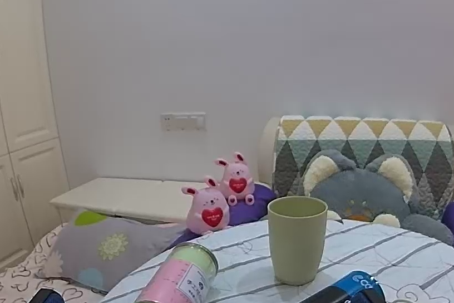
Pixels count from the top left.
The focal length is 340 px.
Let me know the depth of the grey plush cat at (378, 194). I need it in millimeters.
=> Around 951 mm.
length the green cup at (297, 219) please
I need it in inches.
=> Around 4.8 in long.
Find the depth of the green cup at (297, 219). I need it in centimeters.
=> Estimated at 40.4 cm.
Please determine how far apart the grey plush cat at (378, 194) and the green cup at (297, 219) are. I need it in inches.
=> It's about 27.0 in.
